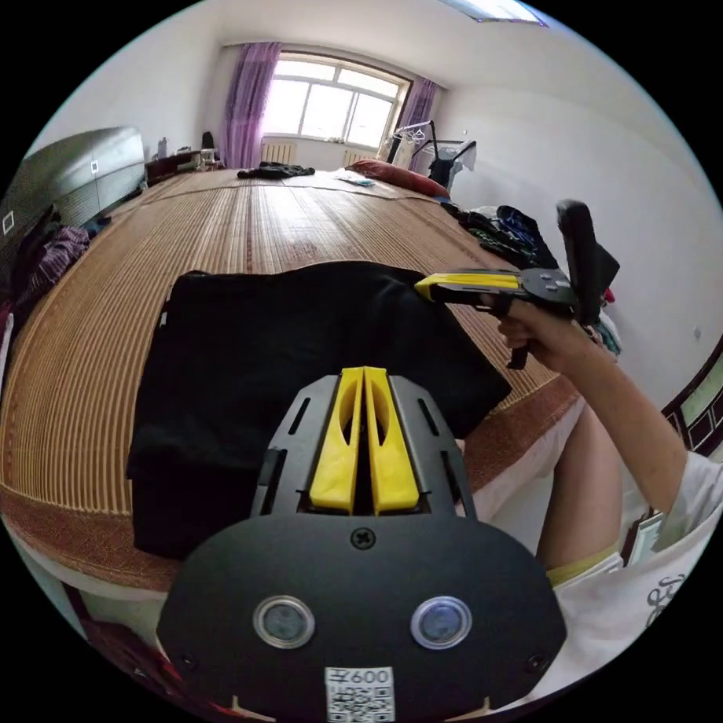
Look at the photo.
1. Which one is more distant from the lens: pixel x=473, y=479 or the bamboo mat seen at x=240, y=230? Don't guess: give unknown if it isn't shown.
bamboo mat seen at x=240, y=230
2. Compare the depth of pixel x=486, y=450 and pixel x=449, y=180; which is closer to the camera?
pixel x=486, y=450
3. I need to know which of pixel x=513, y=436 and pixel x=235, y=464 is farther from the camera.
pixel x=513, y=436
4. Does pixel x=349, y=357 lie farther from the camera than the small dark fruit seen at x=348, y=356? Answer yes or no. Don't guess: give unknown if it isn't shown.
unknown
